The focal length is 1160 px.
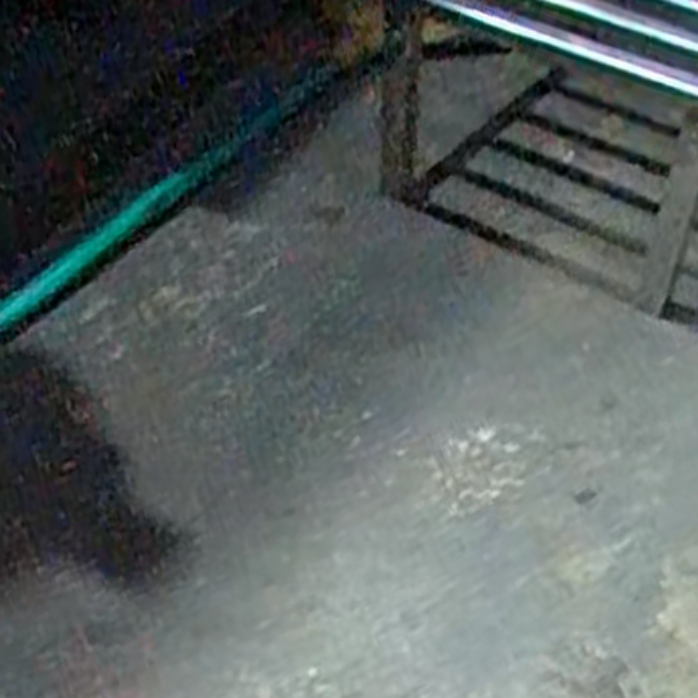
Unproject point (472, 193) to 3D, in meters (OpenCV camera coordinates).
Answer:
(0.116, -0.147, 1.101)

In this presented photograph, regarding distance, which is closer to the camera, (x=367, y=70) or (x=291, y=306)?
(x=291, y=306)

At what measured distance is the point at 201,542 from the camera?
82.1 centimetres

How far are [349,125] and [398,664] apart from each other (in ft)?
1.943

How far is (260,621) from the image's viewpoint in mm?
773

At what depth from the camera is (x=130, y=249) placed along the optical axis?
3.323 ft

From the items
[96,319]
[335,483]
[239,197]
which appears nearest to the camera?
[335,483]

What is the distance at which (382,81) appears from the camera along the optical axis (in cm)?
114.5

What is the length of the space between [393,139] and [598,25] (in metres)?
0.220

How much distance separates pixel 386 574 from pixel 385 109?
1.722ft

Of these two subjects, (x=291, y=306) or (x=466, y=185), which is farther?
(x=466, y=185)

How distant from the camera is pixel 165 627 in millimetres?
769

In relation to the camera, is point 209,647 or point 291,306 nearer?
point 209,647

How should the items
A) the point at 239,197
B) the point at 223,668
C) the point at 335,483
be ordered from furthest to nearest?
1. the point at 239,197
2. the point at 335,483
3. the point at 223,668

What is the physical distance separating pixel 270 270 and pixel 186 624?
0.363 m

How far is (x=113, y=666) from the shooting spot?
74.8 centimetres

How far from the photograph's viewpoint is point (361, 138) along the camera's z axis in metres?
1.157

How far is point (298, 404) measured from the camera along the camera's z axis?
36.04 inches

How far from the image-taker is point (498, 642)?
0.764m

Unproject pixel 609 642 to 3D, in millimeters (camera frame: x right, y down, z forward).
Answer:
(171, 193, 762)

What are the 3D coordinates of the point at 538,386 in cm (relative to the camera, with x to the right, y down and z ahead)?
(15.2, 3.1, 93.6)

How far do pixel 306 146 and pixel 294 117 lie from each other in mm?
30

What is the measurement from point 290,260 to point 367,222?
95mm
